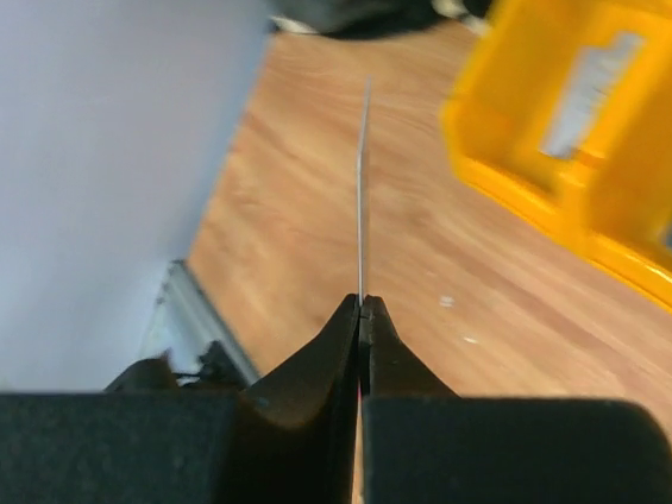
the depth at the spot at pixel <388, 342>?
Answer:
That's 0.104 m.
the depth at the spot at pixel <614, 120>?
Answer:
That's 0.270 m.
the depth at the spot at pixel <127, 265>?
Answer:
That's 0.845 m.
